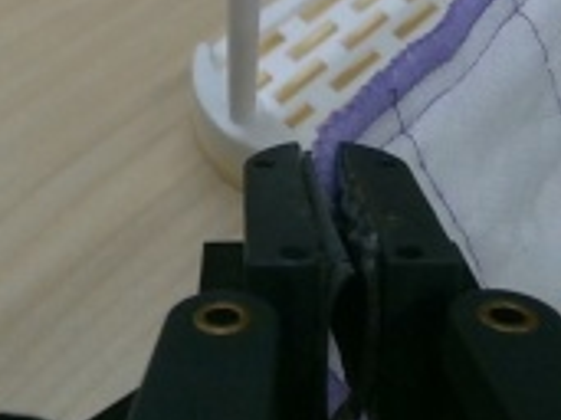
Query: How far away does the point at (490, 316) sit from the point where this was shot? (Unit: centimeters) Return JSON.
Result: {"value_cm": 7.3}
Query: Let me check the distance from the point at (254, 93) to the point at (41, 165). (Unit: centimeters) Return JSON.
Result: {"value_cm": 7.4}
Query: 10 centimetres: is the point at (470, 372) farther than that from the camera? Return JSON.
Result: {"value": false}
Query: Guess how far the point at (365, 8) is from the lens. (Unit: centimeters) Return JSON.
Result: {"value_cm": 23.7}
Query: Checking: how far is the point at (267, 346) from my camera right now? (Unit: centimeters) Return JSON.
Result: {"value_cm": 6.9}
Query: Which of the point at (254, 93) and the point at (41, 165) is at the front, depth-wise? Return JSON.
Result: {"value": "point at (254, 93)"}
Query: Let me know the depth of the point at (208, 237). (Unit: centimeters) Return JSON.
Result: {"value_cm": 20.4}
